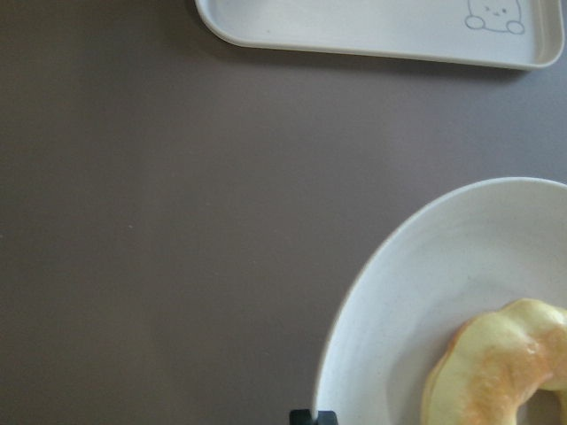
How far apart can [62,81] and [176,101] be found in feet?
0.222

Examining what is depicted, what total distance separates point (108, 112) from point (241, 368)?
17.8 centimetres

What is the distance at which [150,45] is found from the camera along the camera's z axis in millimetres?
266

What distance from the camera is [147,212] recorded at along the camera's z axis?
253mm

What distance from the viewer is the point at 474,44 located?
1.092ft

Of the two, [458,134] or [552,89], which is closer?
[458,134]

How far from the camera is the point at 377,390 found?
176 mm

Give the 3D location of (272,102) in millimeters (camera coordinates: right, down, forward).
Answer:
(-8, -78, 283)

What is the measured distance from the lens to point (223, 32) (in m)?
0.275

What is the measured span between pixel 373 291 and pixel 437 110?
0.199m

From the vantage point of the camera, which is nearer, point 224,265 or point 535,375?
point 535,375

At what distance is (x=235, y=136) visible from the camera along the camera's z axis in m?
0.273

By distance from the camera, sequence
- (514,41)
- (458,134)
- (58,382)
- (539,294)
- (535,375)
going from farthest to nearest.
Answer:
1. (514,41)
2. (458,134)
3. (58,382)
4. (539,294)
5. (535,375)

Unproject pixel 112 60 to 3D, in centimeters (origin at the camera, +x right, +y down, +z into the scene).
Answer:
(-10.7, -9.7, 25.8)

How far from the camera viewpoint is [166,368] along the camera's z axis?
245 mm

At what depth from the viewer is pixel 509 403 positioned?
161 millimetres

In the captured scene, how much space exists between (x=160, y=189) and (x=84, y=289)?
0.238ft

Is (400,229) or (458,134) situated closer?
(400,229)

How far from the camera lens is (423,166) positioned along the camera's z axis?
1.014 feet

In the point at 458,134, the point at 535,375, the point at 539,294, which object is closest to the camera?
the point at 535,375

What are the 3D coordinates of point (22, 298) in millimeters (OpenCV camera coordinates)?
(-146, 47, 230)

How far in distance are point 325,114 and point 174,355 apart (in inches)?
7.41

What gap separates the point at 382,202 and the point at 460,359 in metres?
0.143
